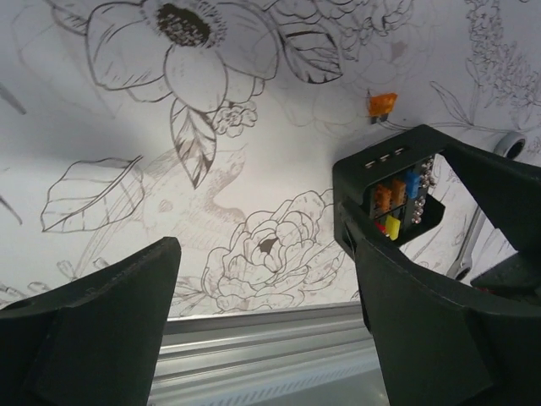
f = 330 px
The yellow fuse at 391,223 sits 0.251 metres from the camera.
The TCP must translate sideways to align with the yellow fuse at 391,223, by 0.098 metres to the right.
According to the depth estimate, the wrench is 0.310 metres from the camera.
